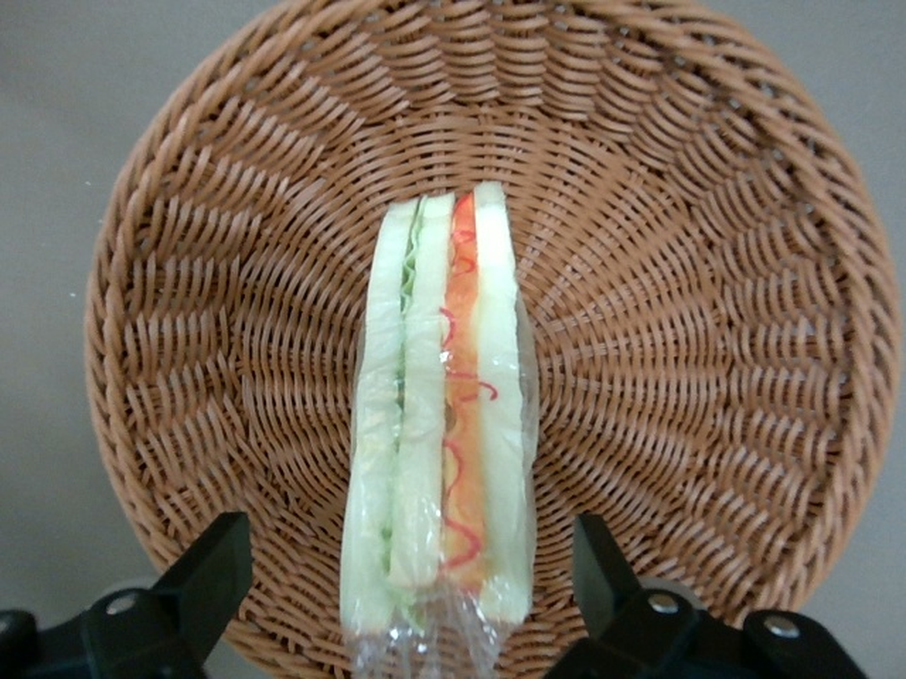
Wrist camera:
**Question:** Is the hand placed to the right of the basket weave at <680, 283>? True or false?
**Answer:** false

**Question:** To bring the sandwich at <440, 412> to the basket weave at <680, 283>, should the robot move it toward the left or the right side of the image?
**Answer:** right

**Question:** In the image, does the basket weave at <680, 283> appear up or down from the sandwich at <440, 412>?
**Answer:** up

